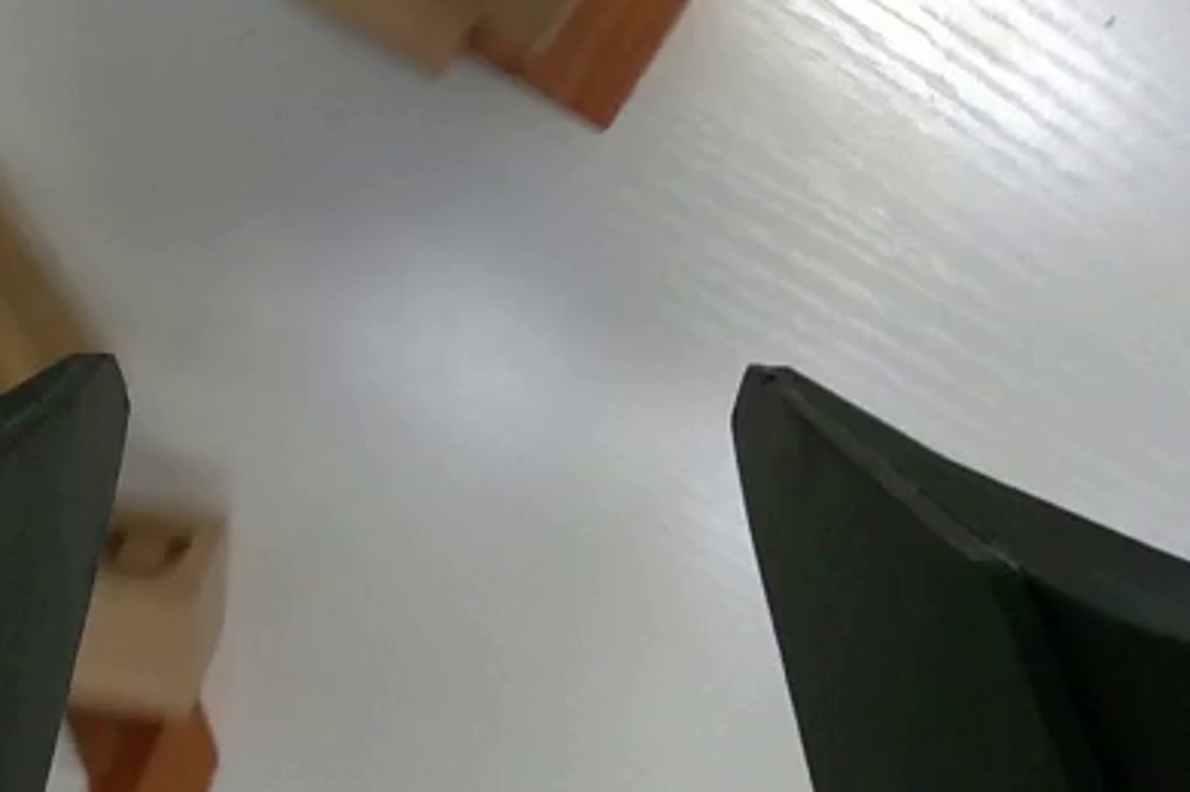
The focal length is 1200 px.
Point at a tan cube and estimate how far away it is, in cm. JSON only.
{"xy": [153, 632], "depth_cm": 23.0}
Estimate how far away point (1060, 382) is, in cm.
22.5
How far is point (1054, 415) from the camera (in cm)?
22.8
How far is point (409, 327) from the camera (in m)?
0.232
